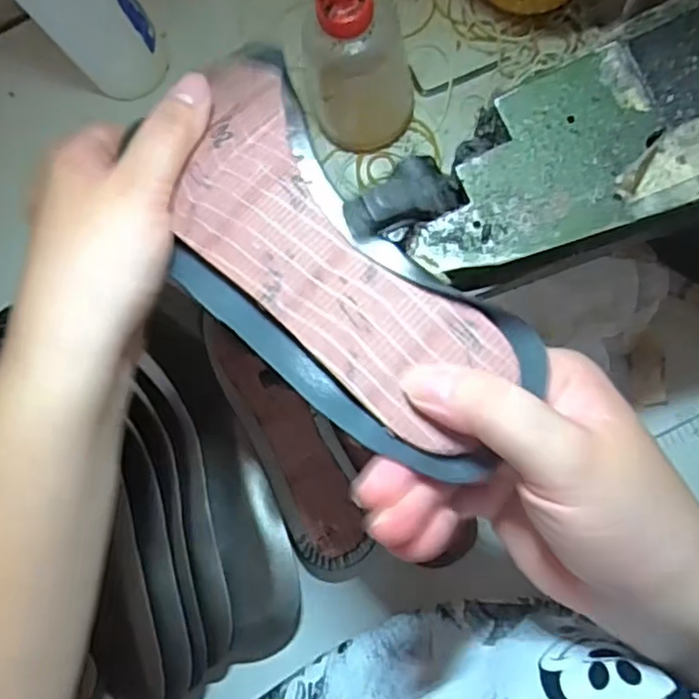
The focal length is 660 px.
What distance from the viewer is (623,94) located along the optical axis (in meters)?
0.251

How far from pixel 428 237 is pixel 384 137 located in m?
0.208

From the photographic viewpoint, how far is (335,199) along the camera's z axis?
253mm

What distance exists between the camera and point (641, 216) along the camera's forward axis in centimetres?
24.7

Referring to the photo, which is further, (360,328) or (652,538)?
(360,328)

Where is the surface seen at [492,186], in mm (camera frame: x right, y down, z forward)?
(54, -62, 252)

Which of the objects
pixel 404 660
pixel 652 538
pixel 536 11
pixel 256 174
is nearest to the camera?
pixel 652 538

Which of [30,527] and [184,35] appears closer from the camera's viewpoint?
[30,527]

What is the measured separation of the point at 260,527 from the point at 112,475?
0.157 meters

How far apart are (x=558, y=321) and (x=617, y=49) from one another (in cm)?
18.9

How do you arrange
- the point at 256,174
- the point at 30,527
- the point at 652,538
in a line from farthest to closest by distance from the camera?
the point at 256,174 → the point at 30,527 → the point at 652,538

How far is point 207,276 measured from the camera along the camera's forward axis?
0.257m

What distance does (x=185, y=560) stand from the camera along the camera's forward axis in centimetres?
38.9

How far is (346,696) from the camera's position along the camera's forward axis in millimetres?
332

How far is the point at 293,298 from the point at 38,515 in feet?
0.388

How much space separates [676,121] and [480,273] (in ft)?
0.300

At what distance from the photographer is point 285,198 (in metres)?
0.252

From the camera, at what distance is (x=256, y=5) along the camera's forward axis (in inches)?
18.24

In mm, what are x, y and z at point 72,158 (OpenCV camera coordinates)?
(-110, -76, 260)

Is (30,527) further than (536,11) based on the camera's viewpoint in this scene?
No

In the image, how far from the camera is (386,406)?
232 mm

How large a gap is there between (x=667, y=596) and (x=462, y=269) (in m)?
0.130

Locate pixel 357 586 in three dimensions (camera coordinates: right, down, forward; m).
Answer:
(0.005, 0.150, 0.415)
